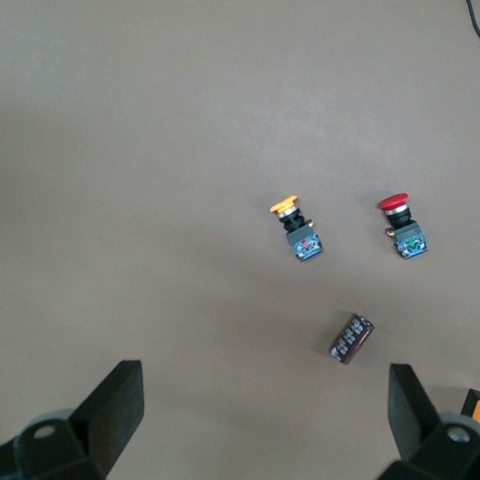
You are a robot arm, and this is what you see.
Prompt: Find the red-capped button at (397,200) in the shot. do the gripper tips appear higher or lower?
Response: lower

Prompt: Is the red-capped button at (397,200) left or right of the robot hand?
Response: right

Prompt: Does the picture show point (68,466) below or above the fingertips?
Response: below

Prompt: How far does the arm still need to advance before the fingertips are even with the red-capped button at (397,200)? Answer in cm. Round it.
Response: 36 centimetres

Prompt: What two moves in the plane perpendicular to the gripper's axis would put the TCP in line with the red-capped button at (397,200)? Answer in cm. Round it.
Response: right 14 centimetres; up 4 centimetres

